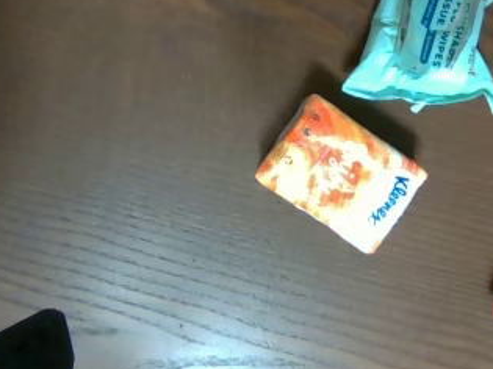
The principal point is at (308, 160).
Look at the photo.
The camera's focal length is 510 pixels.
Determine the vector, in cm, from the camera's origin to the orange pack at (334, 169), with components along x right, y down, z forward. (1.2, 0.5, 25.6)
